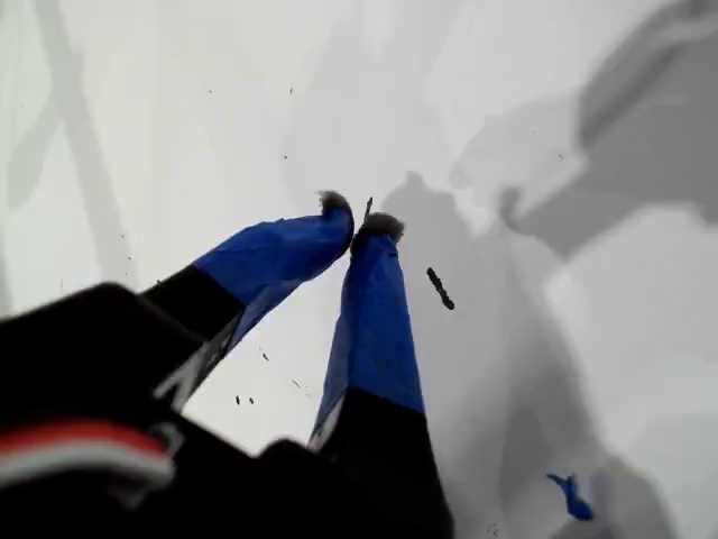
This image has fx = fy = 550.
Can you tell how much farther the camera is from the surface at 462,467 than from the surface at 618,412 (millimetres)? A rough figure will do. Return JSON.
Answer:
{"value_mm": 26}
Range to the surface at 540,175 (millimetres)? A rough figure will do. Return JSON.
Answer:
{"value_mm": 156}
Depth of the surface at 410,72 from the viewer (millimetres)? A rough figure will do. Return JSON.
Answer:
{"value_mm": 175}
